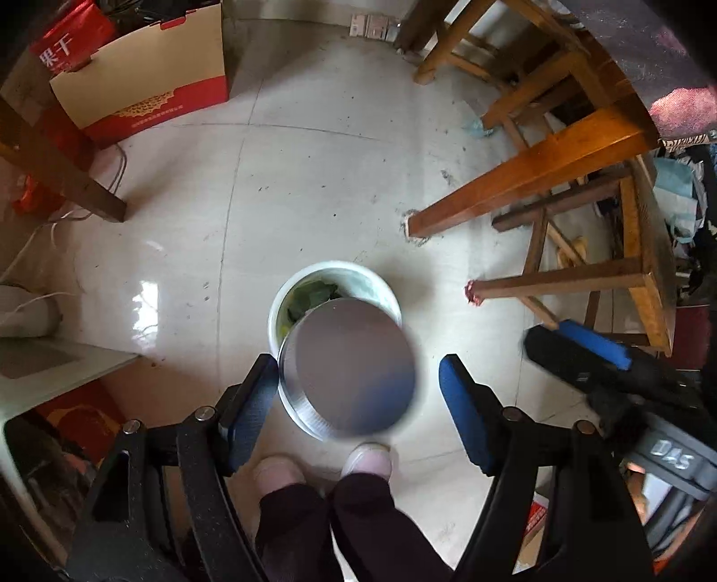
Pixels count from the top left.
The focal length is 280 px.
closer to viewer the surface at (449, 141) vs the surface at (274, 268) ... The surface at (274, 268)
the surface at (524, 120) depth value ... 601 mm
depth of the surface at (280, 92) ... 477 mm
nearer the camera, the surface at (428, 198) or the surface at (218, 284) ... The surface at (218, 284)
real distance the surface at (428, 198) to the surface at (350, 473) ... 615 mm
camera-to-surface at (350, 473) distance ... 474 mm
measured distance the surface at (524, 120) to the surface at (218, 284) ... 911 mm
